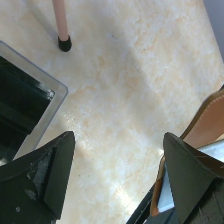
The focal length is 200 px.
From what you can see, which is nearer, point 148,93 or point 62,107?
point 62,107

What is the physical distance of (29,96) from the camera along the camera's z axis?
0.259 meters

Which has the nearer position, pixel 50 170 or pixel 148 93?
pixel 50 170

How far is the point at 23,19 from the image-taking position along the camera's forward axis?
28.3cm

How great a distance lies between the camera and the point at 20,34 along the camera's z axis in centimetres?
28.1

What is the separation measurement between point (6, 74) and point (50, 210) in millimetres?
197

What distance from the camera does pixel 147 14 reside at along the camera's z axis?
0.434m

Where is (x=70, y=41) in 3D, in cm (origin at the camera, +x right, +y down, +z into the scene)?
(-6.2, -10.4, 30.0)

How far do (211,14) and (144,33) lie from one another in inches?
12.80

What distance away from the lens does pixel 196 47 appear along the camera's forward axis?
54.9 cm

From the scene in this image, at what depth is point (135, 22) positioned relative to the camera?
0.413 meters

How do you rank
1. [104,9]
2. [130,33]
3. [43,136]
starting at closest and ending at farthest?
[43,136] → [104,9] → [130,33]

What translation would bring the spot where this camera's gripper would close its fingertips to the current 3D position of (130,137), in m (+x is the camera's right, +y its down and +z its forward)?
(0.031, 0.031, 0.248)

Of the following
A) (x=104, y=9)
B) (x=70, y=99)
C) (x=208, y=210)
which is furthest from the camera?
(x=104, y=9)

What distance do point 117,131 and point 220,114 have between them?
25.6 centimetres

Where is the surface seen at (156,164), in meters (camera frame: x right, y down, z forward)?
(0.100, 0.115, 0.444)

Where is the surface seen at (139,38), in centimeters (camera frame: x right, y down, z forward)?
(5.7, -15.2, 41.8)

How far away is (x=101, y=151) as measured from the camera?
35.7 centimetres

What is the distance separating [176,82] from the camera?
0.493 m

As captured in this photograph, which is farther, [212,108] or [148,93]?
[148,93]

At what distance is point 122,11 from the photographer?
0.392 metres

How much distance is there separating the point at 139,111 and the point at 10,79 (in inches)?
9.80

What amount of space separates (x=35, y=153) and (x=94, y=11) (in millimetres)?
320

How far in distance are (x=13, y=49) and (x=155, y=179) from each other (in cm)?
36.3

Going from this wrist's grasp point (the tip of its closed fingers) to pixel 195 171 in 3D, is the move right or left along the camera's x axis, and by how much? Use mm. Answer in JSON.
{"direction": "right", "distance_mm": 32}

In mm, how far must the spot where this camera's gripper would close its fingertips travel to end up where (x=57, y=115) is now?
184

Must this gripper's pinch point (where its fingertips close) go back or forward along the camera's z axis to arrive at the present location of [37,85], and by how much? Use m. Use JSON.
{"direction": "forward", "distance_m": 0.117}
